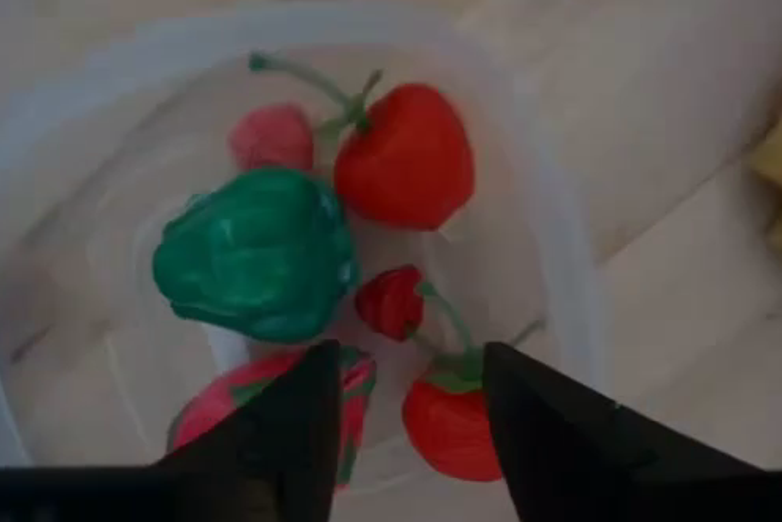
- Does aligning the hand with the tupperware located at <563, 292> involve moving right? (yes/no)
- Yes.
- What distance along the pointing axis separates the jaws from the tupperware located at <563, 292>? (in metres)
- Roughly 0.065 metres.
